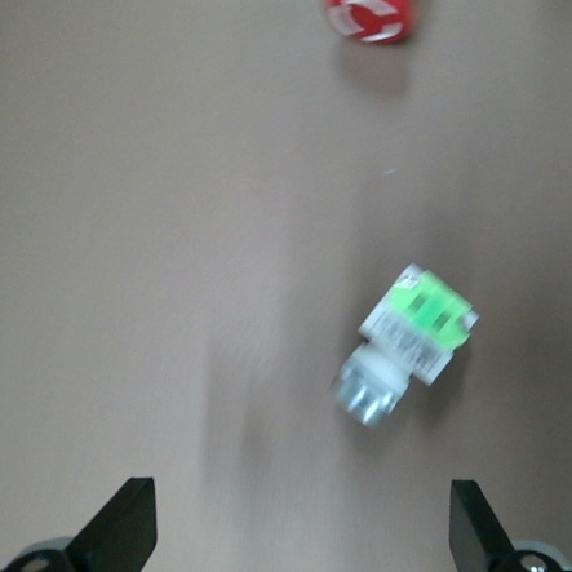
> How would the gripper need to translate, in its own coordinates, for its tips to touch the button at pixel [416, 335]? [centimeters] A rough figure will do. Reply in plain English.
Measured from the fingertips in the gripper frame, the button at pixel [416, 335] lies 4 cm right, 5 cm up and 4 cm forward.
